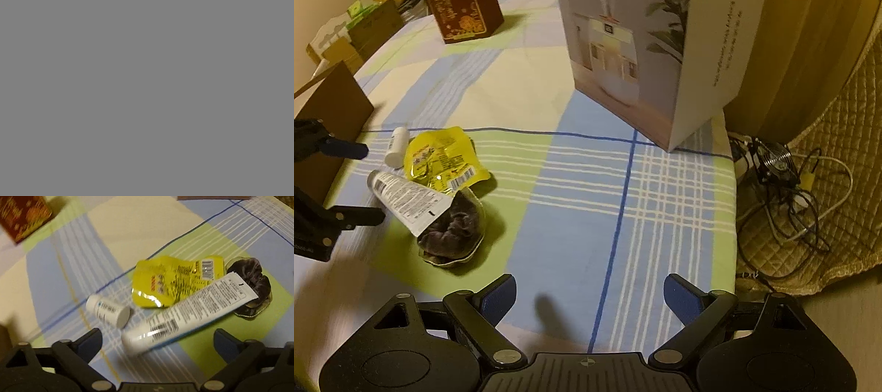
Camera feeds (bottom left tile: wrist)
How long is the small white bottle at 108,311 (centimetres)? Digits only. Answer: 5.1
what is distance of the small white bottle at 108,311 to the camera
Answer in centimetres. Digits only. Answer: 19.1
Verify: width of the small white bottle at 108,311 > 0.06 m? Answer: no
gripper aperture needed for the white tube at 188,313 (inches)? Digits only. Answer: 1.2
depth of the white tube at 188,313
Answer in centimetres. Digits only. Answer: 17.2
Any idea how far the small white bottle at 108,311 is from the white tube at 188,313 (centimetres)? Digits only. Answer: 8.0
